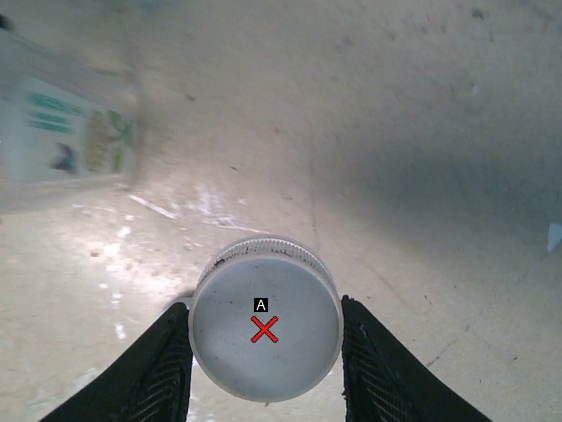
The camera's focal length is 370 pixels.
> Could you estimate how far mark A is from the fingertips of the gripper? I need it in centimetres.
0.6 cm
